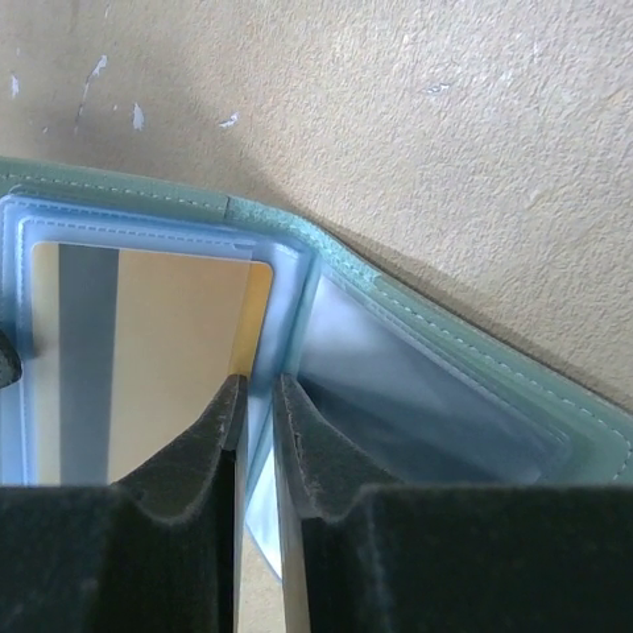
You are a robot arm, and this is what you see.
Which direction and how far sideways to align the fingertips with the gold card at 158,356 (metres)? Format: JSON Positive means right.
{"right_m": -0.024}
